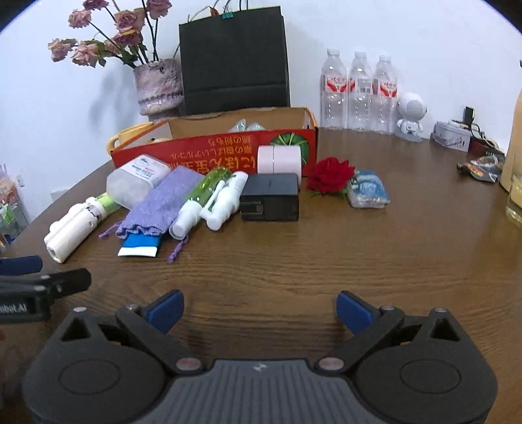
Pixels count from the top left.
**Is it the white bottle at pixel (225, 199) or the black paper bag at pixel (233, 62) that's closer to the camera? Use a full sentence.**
Checking the white bottle at pixel (225, 199) against the black paper bag at pixel (233, 62), the one with less depth is the white bottle.

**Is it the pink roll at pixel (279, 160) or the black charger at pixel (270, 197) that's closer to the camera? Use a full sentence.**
Checking the pink roll at pixel (279, 160) against the black charger at pixel (270, 197), the one with less depth is the black charger.

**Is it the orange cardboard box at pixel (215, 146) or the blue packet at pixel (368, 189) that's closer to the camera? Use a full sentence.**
Checking the orange cardboard box at pixel (215, 146) against the blue packet at pixel (368, 189), the one with less depth is the blue packet.

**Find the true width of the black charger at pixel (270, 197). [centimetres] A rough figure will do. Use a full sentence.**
From the image, the width of the black charger at pixel (270, 197) is estimated at 6 centimetres.

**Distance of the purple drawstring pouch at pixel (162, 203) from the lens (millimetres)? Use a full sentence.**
The depth of the purple drawstring pouch at pixel (162, 203) is 242 millimetres.

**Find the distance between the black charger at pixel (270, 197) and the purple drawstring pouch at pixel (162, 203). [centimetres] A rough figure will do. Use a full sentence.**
The segment joining the black charger at pixel (270, 197) and the purple drawstring pouch at pixel (162, 203) has a length of 11 centimetres.

